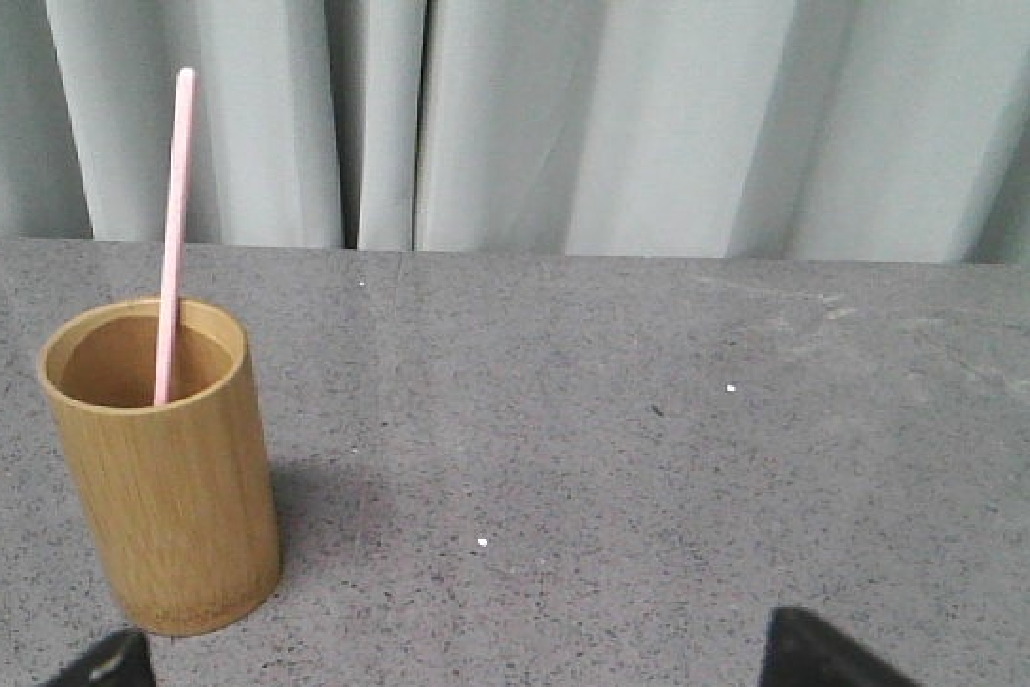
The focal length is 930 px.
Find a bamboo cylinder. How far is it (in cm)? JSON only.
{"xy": [175, 488], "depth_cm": 35.9}
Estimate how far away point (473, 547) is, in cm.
46.6
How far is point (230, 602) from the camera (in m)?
0.413
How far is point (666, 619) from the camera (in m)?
0.433
